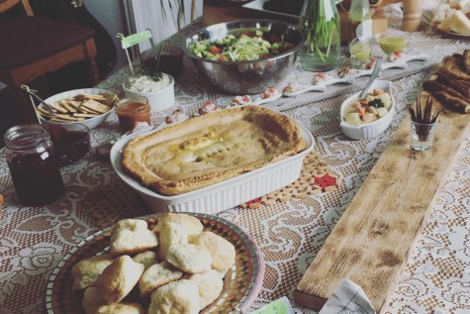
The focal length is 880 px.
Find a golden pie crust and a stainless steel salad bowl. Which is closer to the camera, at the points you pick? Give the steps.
Golden pie crust: pixel (212, 148), depth ~ 171.3 cm
Stainless steel salad bowl: pixel (246, 69), depth ~ 197.1 cm
Depths: 171.3 < 197.1
Closer to the camera: golden pie crust
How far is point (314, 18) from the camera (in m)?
2.129
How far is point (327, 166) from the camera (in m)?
1.758
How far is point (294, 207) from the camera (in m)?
1.652
